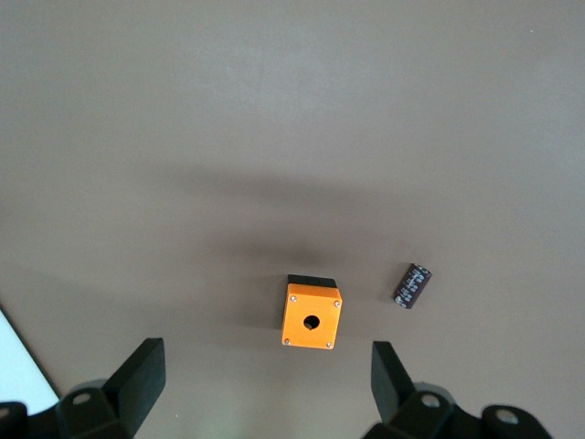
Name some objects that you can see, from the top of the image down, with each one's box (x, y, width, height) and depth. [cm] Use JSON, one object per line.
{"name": "black cylindrical capacitor", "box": [395, 264, 37, 45], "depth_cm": 50.4}
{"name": "orange plastic box", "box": [282, 274, 61, 75], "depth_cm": 46.3}

